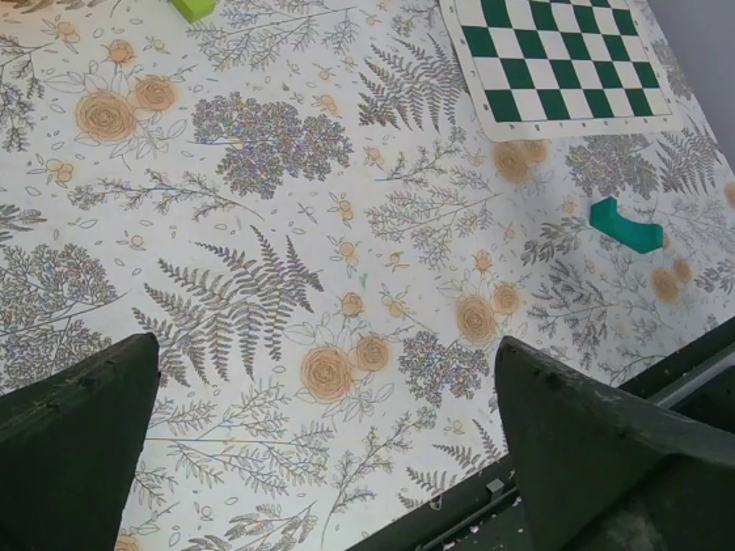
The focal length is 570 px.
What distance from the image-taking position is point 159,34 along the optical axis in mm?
415

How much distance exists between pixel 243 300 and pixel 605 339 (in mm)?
354

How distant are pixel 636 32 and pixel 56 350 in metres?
0.753

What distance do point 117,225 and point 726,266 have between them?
26.10 inches

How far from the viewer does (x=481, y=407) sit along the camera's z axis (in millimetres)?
459

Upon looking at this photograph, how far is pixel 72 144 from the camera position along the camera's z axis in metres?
0.362

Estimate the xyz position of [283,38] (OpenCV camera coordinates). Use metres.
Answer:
(-0.071, -0.200, 0.470)

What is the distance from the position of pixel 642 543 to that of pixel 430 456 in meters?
0.358

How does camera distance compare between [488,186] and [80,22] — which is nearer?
[80,22]

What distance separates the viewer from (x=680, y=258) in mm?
642

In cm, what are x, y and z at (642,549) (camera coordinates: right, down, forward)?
(3.8, 3.8, 8.0)

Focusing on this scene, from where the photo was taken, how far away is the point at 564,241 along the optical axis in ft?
1.840

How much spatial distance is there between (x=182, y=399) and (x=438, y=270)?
0.232 m

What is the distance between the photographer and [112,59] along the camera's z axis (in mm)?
392

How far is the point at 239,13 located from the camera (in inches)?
17.92

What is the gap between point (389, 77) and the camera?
20.22 inches

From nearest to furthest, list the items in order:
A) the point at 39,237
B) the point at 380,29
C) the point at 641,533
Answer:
the point at 641,533 < the point at 39,237 < the point at 380,29

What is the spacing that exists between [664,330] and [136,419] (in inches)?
23.12

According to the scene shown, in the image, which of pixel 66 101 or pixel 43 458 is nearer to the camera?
pixel 43 458

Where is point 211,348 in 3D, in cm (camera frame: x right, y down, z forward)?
(-10.4, 4.9, 36.9)

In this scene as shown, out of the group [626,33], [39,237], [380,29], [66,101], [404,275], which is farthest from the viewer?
[626,33]

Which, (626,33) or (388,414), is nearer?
(388,414)

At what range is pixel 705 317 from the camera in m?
0.634
